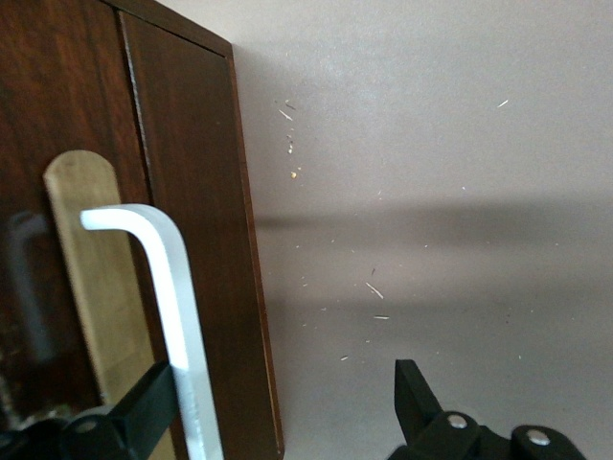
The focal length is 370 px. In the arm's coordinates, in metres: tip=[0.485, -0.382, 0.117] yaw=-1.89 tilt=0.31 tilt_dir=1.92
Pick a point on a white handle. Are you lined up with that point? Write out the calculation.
White handle: pixel (144, 220)
Where the gripper would land: (335, 272)
Error right in the picture ≈ -0.041 m
Error up in the picture ≈ 0.075 m
Picture right, in the arm's axes = (cos(yaw), sin(yaw)) = (cos(-1.89), sin(-1.89)) = (-0.314, -0.949)
Picture up, in the arm's axes = (-sin(yaw), cos(yaw)) = (0.949, -0.314)
Move = error right × picture right + error up × picture up = -0.041 × (-0.314, -0.949) + 0.075 × (0.949, -0.314) = (0.084, 0.015) m
New position = tip + move = (0.485, -0.382) + (0.084, 0.015) = (0.569, -0.367) m
Distance to move = √(0.084² + 0.015²) = 0.085 m
Lined up (within 0.02 m)? 0.085 ≥ 0.02, so no
